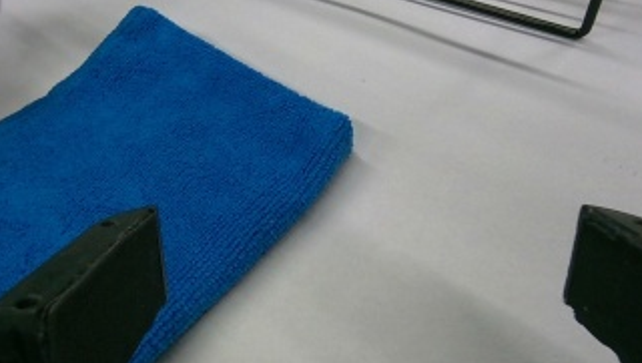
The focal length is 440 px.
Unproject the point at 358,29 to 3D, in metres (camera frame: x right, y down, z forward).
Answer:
(0.019, -0.079, 0.227)

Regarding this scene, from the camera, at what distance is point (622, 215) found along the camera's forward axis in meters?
0.082

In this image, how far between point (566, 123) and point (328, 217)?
0.325ft

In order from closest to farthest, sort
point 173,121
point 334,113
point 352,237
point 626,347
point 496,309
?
1. point 626,347
2. point 496,309
3. point 352,237
4. point 334,113
5. point 173,121

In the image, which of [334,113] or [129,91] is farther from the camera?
[129,91]

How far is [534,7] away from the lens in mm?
209

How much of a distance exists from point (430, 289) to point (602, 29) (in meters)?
0.146

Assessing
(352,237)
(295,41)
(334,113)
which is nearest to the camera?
(352,237)

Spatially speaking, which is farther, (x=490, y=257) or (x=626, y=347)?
(x=490, y=257)

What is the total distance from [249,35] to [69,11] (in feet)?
0.497

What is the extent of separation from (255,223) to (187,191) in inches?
1.36

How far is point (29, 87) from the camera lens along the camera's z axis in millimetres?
255

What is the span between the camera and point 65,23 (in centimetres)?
29.3

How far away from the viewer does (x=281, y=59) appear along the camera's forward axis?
0.225m

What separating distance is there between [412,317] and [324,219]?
0.048 m

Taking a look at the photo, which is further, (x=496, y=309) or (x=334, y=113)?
(x=334, y=113)

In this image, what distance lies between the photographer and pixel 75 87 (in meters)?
0.227

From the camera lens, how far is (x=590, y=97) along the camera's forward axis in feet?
0.565

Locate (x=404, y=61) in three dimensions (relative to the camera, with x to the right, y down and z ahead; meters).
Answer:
(0.039, -0.056, 0.205)

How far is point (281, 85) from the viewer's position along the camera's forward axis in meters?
0.192

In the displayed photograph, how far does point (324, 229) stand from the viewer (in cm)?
16.0

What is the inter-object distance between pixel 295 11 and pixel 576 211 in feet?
0.584

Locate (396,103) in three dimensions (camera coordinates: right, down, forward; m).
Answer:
(0.033, -0.034, 0.191)
